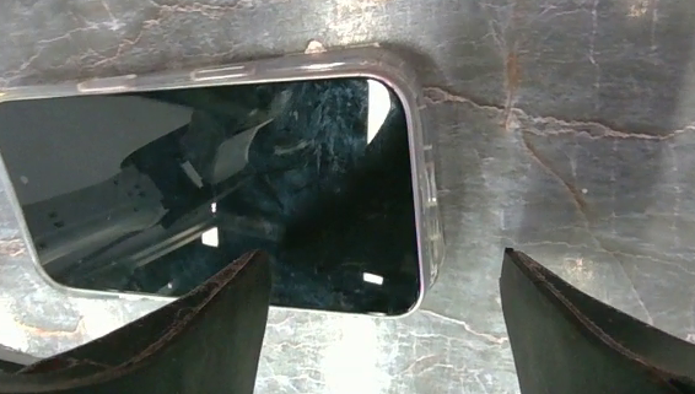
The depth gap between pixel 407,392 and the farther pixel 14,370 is 80 mm.
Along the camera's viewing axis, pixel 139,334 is 91 mm out.
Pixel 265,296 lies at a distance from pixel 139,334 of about 53 mm.
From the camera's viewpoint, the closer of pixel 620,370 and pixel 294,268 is pixel 620,370.
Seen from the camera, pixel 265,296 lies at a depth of 142 mm.
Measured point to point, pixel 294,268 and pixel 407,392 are 67 mm apart.
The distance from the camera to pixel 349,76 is 141 mm.
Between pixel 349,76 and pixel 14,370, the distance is 239 mm.
